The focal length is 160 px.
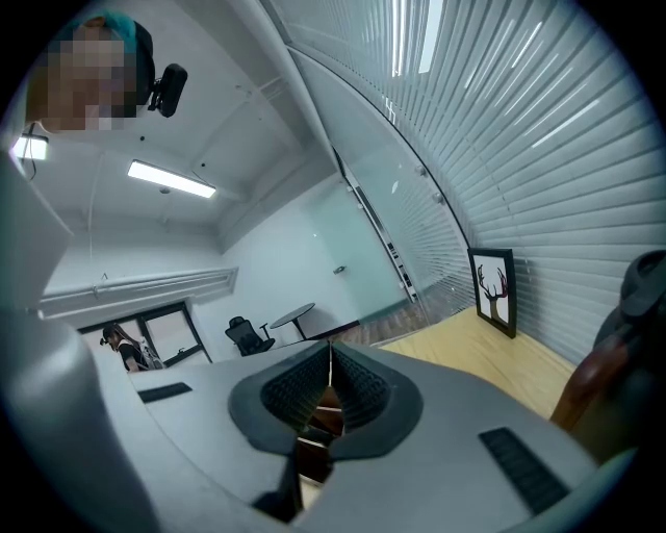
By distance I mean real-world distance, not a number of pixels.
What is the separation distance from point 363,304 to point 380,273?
1.934 feet

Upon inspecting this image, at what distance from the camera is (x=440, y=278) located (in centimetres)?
69.4

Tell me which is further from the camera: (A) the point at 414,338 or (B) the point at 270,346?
(B) the point at 270,346

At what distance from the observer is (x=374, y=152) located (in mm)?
678

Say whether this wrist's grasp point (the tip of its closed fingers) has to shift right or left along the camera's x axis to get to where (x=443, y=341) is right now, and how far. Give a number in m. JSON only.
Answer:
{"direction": "right", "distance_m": 0.317}

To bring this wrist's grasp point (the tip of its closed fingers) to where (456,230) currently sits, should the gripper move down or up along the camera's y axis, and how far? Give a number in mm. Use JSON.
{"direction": "up", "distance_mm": 153}

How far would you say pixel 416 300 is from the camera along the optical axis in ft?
7.709

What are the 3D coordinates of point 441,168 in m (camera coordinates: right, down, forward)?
(0.299, -0.267, 0.342)

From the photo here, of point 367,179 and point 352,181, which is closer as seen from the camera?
point 367,179

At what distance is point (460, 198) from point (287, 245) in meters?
2.736

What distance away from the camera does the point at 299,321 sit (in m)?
2.862

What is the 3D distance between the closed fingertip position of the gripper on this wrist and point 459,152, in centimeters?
45.0

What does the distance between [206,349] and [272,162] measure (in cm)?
388.3

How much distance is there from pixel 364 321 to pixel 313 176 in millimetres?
2690

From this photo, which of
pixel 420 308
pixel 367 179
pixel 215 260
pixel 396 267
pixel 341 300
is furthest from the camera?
pixel 215 260

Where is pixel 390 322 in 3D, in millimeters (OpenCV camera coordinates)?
(848, 850, 2171)

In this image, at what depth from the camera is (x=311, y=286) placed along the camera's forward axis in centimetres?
273.6

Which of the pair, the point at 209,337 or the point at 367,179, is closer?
the point at 367,179

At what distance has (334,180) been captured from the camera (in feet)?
8.159

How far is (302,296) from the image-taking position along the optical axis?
2797 millimetres

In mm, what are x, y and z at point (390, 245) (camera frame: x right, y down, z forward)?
(888, -305, 2341)

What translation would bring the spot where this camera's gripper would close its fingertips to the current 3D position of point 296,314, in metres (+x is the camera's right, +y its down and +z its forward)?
(-0.550, 0.694, 2.137)

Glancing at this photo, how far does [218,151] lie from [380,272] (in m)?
3.264

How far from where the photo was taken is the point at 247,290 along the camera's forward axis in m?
3.114

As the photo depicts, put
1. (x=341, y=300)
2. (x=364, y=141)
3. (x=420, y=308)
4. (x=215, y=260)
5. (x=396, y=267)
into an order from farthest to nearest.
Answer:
(x=215, y=260), (x=341, y=300), (x=396, y=267), (x=420, y=308), (x=364, y=141)

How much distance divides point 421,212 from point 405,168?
0.629 feet

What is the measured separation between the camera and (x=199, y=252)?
109.34 inches
